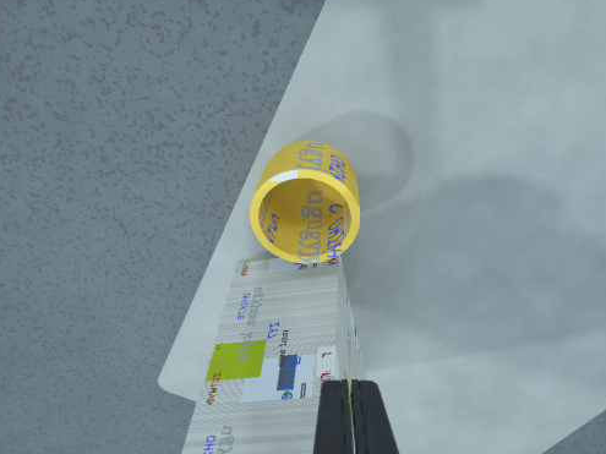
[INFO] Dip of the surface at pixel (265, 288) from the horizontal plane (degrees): 90°
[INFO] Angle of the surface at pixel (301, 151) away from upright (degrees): 3°
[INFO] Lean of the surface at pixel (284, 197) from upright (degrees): 90°
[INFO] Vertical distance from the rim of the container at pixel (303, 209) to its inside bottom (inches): 1.1 in
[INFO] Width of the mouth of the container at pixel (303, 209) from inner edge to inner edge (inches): 1.6 in
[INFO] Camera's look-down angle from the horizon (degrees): 57°
